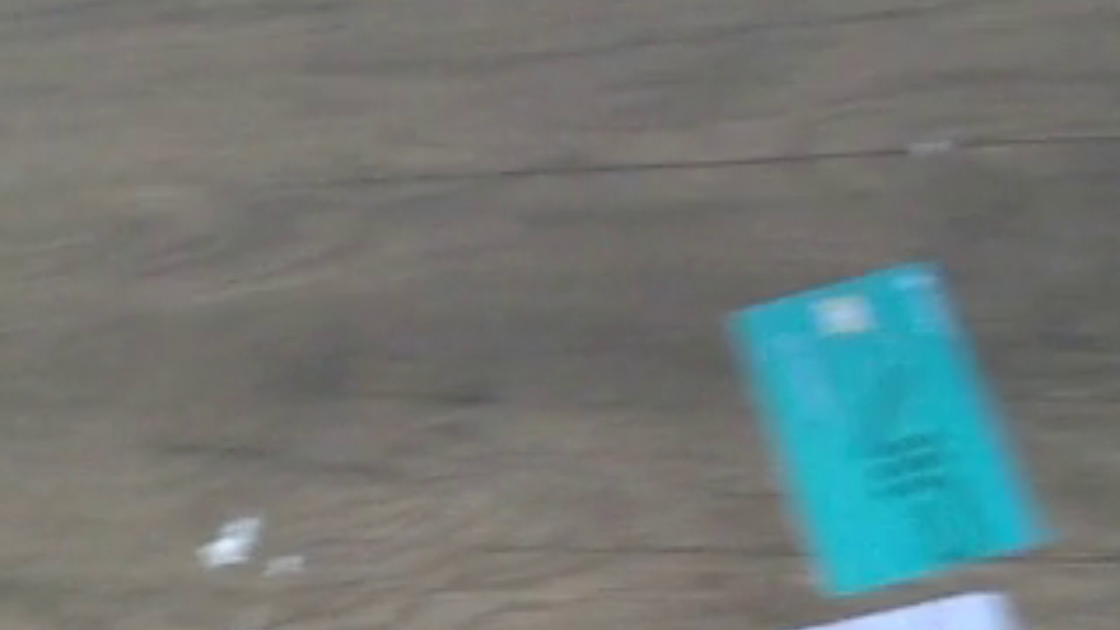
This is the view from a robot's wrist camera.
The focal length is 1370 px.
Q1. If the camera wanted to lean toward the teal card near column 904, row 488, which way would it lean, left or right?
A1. right

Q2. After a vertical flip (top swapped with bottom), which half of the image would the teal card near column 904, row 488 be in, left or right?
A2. right

